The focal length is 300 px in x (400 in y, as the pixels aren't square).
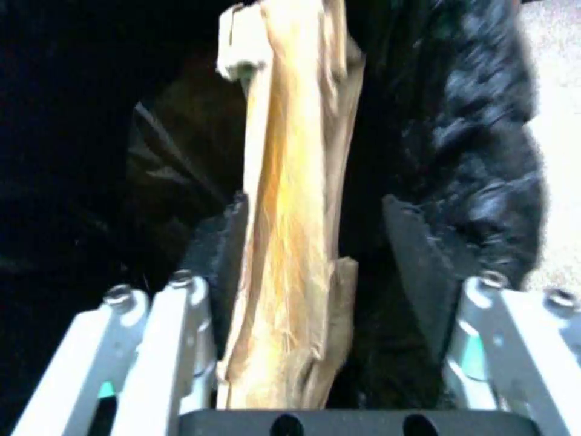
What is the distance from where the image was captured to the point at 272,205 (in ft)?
0.499

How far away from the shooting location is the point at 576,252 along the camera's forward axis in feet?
1.283

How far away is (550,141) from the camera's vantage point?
51.3 centimetres

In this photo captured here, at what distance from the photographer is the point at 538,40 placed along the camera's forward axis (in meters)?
0.695

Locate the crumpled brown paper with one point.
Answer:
(290, 242)

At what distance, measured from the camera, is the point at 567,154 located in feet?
1.597

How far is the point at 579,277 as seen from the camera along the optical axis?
0.373 m

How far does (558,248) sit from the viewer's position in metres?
0.402
